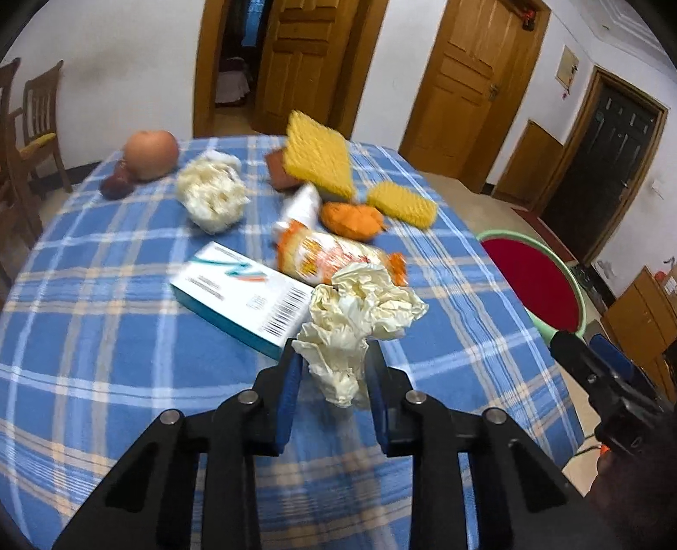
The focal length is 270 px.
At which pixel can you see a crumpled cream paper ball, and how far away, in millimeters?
(361, 313), 109 millimeters

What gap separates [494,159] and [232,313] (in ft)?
8.016

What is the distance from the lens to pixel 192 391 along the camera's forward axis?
125 mm

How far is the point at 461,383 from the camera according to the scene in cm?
16.7

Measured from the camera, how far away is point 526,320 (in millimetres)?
229

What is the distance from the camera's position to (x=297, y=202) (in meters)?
0.230

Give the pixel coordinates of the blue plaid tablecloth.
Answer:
[100,321]

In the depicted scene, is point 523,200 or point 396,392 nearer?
point 396,392

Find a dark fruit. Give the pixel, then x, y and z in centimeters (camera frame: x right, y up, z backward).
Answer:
(116, 187), at (-25.4, 10.2, -21.4)

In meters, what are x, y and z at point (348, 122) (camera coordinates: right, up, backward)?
(0.060, 0.937, -1.452)

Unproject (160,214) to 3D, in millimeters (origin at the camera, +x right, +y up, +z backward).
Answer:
(-181, 63, -223)

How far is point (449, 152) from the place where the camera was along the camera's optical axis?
6.562ft

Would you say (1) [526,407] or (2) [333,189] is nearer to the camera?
(1) [526,407]

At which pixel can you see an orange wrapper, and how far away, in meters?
(352,219), 0.239 meters

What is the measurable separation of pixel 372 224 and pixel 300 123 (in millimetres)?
126

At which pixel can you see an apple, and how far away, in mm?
(150,154), 231 mm

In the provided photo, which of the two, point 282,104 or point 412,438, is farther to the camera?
point 282,104

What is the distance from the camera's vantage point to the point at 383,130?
5.069 ft

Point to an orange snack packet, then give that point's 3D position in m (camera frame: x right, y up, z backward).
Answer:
(335,254), at (-0.002, 0.014, -0.188)

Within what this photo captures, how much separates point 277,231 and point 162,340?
0.400ft

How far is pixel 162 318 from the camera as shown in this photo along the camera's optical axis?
0.495ft

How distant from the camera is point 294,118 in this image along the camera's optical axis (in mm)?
232

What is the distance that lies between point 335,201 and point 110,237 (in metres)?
0.236
